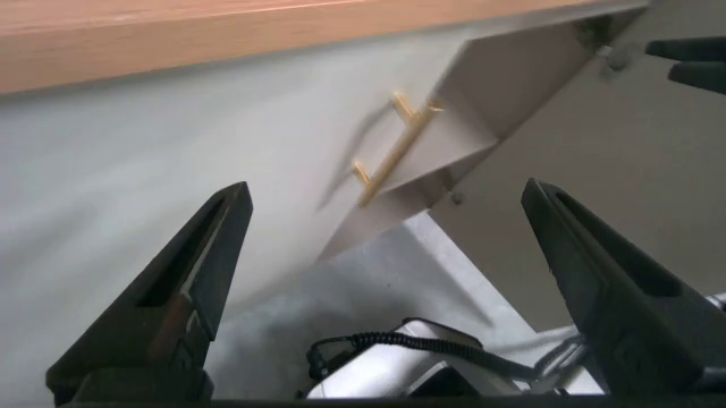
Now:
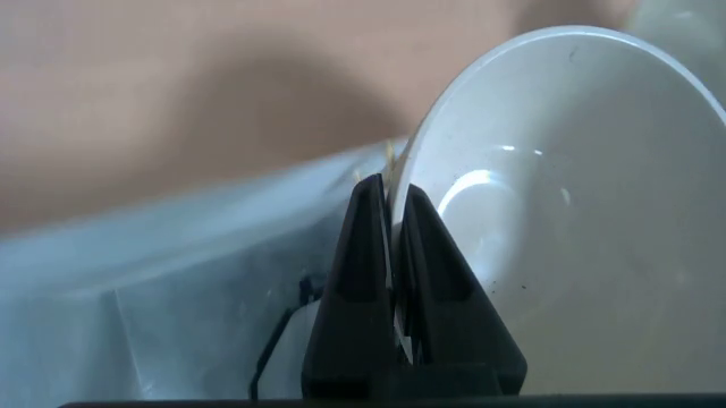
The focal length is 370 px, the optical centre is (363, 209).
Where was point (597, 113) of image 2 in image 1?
out of view
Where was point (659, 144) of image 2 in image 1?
out of view
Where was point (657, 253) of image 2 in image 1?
out of view
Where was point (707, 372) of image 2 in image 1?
out of view
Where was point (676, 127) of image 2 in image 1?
out of view
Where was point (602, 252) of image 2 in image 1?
out of view
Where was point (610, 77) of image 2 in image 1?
out of view
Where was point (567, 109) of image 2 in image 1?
out of view
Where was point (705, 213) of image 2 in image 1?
out of view
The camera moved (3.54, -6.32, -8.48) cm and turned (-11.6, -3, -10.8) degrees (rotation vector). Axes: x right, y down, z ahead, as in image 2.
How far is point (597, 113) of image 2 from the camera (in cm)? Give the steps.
Match in image 1: out of view, so can't triangulate
Depth: about 16.2 cm
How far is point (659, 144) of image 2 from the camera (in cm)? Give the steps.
Match in image 1: out of view, so can't triangulate
Depth: about 15.8 cm
